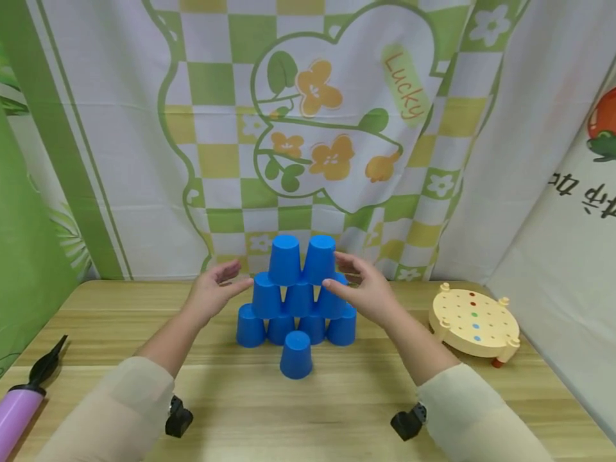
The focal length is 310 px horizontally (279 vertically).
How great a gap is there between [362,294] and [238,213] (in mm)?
337

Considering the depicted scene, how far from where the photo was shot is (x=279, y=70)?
19.90 inches

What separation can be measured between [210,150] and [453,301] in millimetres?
594

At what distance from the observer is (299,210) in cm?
66.8

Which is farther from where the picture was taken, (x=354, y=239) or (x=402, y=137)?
(x=354, y=239)

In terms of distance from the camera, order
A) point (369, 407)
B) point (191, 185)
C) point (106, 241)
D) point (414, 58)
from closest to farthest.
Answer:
point (414, 58)
point (369, 407)
point (191, 185)
point (106, 241)

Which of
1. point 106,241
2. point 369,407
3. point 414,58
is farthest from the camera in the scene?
point 106,241

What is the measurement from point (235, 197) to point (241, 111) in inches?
7.12

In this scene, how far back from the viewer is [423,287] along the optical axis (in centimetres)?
84.2

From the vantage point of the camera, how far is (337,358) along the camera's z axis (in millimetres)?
606

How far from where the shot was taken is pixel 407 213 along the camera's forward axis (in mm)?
692

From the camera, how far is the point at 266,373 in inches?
22.43

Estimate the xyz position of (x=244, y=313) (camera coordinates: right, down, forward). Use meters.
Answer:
(-0.120, 0.172, 0.584)

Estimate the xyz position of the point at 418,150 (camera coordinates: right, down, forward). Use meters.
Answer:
(0.207, -0.167, 0.588)

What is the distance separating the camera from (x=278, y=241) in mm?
515

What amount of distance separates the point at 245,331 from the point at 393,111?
1.680ft

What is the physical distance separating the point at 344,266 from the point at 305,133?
0.877ft

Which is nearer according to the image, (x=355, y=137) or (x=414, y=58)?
(x=414, y=58)

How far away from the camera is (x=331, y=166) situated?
0.594 metres

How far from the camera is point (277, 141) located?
56.3 centimetres

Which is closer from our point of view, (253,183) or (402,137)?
(402,137)

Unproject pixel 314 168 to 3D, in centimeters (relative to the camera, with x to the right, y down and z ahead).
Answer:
(1.2, -13.4, 59.4)

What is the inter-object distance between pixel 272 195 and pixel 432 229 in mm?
364
